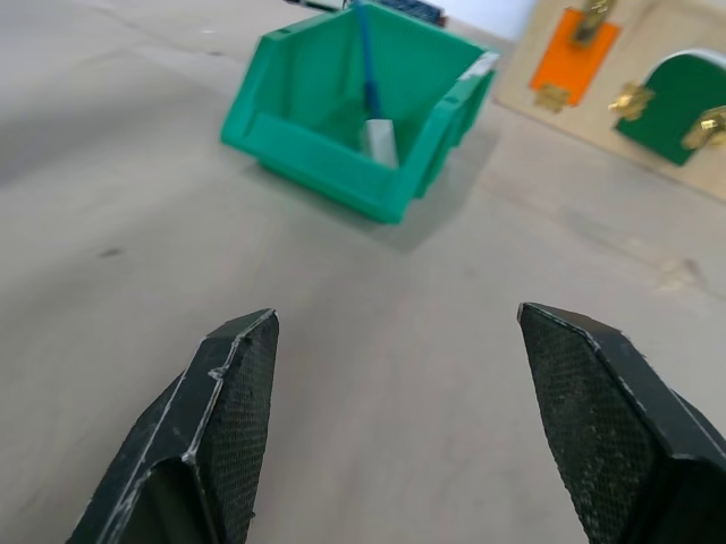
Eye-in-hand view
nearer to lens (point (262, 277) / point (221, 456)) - point (221, 456)
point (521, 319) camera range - 4.1 inches
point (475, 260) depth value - 10.2 inches
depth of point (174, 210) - 9.1 inches
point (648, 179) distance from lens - 15.4 inches
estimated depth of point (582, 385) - 2.9 inches
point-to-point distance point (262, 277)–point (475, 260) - 4.8 inches
